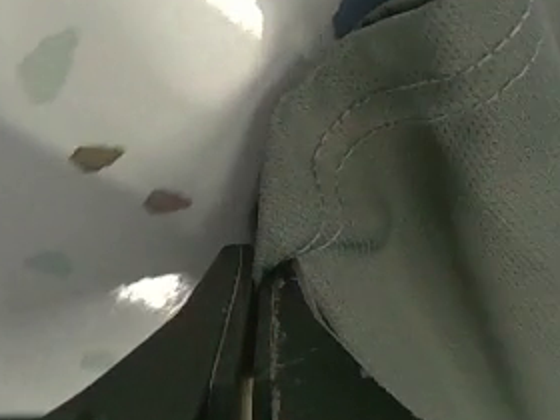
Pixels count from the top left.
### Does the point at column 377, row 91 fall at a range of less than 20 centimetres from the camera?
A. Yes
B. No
A. Yes

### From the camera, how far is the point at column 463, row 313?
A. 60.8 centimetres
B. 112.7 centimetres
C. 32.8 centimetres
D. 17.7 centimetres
D. 17.7 centimetres

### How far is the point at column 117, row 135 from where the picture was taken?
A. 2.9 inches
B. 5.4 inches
B. 5.4 inches

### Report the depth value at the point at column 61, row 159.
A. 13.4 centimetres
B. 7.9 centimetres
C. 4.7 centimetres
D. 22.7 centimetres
A. 13.4 centimetres

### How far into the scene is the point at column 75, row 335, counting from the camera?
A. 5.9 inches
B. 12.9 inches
A. 5.9 inches

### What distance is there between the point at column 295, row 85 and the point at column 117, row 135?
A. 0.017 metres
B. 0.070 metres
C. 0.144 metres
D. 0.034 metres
D. 0.034 metres

